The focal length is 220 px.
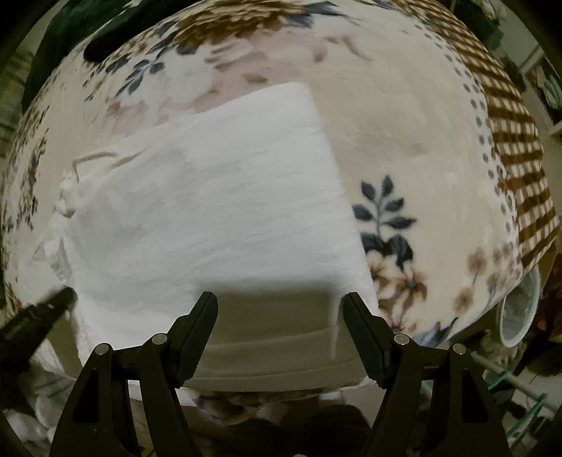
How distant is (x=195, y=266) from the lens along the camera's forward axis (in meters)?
0.143

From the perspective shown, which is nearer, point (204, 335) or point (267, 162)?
point (204, 335)

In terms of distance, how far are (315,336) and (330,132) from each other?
5.60 inches

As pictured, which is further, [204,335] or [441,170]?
[441,170]

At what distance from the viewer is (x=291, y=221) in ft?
0.427

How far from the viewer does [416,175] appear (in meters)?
0.137

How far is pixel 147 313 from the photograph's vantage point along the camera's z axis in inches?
6.13

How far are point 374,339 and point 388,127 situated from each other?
0.486 feet

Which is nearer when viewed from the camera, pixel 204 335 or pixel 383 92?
pixel 204 335

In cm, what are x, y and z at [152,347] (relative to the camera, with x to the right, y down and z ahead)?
(-4.8, 4.1, 6.4)

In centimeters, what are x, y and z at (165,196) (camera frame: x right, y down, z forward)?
(-8.3, -3.1, 14.2)

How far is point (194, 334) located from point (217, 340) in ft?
0.224

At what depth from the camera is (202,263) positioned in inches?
5.60

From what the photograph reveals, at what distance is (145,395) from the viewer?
4.1cm

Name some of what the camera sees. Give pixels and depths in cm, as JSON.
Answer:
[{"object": "floral blanket", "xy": [403, 140], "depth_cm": 13.6}]

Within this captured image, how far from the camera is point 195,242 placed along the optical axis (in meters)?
0.142

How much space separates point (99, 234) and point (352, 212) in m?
0.221

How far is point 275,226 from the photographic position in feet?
0.430
